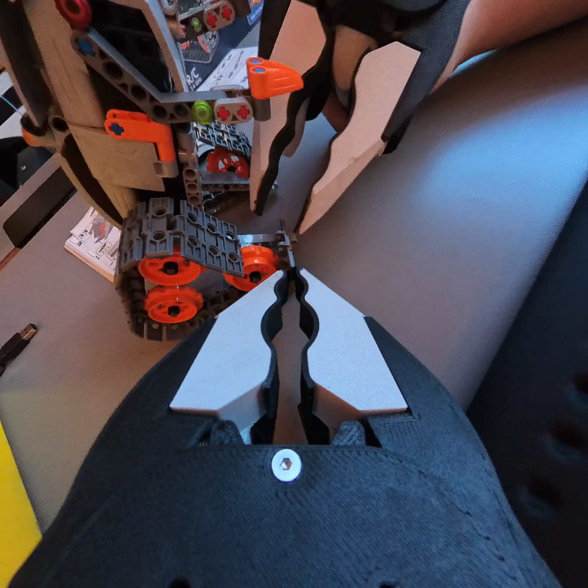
How much distance separates the camera from the spot at column 525, row 192? Report lengths in centimeters.
Answer: 15.2 cm
How much distance separates the camera from the spot at column 408, row 405? Report lengths in centimeters.
Answer: 6.5 cm
How much distance separates the camera from the spot at column 463, row 403? Report lengths in centimeters.
Answer: 12.2 cm
How much distance separates the camera from the spot at column 479, row 380? Report lengths in centimeters.
Answer: 12.3 cm
